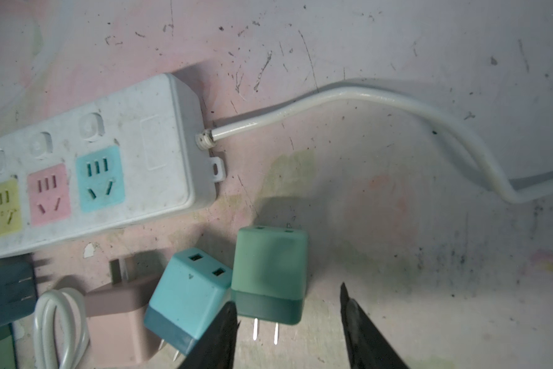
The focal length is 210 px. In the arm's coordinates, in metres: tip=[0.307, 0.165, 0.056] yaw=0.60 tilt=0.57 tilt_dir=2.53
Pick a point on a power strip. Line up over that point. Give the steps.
Power strip: pixel (91, 177)
Where the gripper would land: (291, 296)
Error right in the picture ≈ -0.127 m
Error up in the picture ≈ 0.062 m
Picture right, in the arm's axes = (cos(yaw), sin(yaw)) = (cos(0.60), sin(0.60)) = (0.825, 0.565)
Picture up, in the arm's axes = (-sin(yaw), cos(yaw)) = (-0.565, 0.825)
Move = error right × picture right + error up × picture up = -0.127 × (0.825, 0.565) + 0.062 × (-0.565, 0.825) = (-0.140, -0.021) m
Goal = tip + move = (0.307, 0.165) + (-0.140, -0.021) = (0.167, 0.144) m
Length of the move = √((-0.140)² + (-0.021)²) = 0.142 m
Lined up before the move (within 0.02 m)? 0.142 ≥ 0.02, so no
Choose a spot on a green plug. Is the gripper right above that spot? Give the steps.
Green plug: pixel (270, 270)
Where the gripper would land: (291, 296)
Error right in the picture ≈ -0.011 m
Error up in the picture ≈ 0.012 m
Picture right, in the arm's axes = (cos(yaw), sin(yaw)) = (cos(0.60), sin(0.60)) = (0.825, 0.565)
Picture up, in the arm's axes = (-sin(yaw), cos(yaw)) = (-0.565, 0.825)
Move = error right × picture right + error up × picture up = -0.011 × (0.825, 0.565) + 0.012 × (-0.565, 0.825) = (-0.016, 0.004) m
Goal = tip + move = (0.307, 0.165) + (-0.016, 0.004) = (0.291, 0.169) m
Length of the move = √((-0.016)² + 0.004²) = 0.016 m
Lined up (within 0.02 m)? 0.016 < 0.02, so yes
